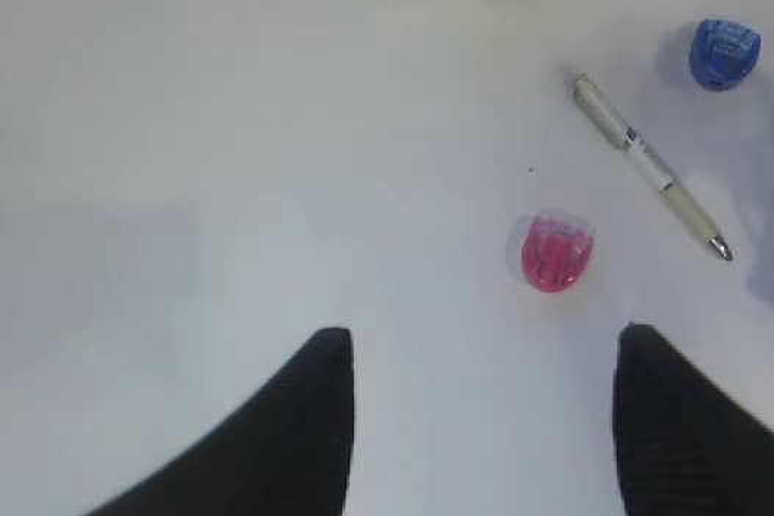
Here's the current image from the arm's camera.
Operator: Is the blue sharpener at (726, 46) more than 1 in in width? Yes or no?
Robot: yes
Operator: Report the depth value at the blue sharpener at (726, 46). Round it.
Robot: 43 cm
